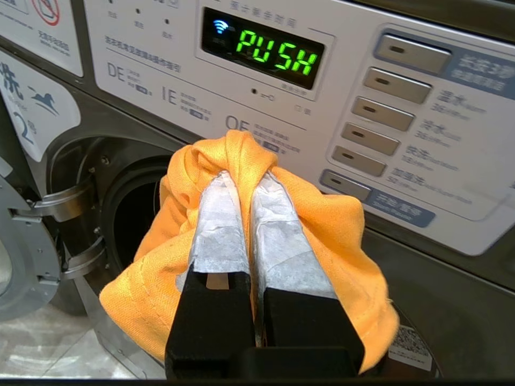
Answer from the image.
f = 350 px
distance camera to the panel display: 17.9 centimeters
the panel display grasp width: 2.3 centimeters
